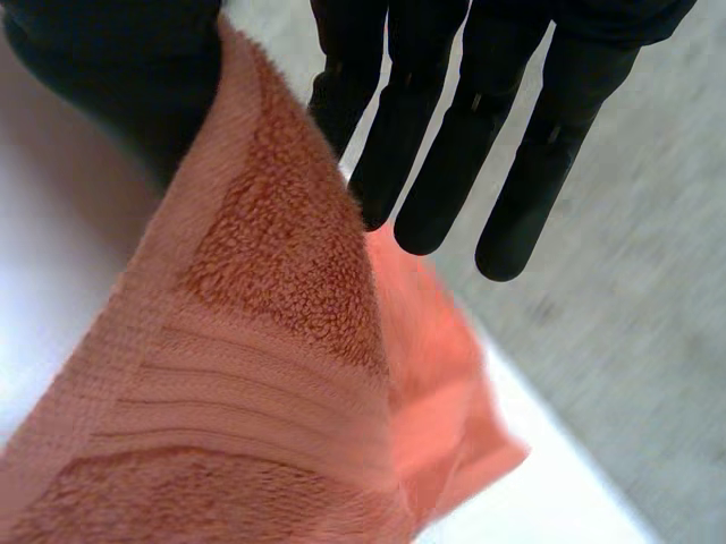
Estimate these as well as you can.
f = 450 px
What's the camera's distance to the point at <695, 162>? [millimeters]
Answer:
About 443 millimeters from the camera.
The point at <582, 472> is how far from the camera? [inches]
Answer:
Somewhere near 17.5 inches.
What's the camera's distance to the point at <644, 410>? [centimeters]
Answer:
That's 46.0 centimeters.
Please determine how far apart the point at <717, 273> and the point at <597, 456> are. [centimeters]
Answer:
It comes to 22.4 centimeters.
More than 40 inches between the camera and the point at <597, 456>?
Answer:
no
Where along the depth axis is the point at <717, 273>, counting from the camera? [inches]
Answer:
The depth is 17.0 inches.
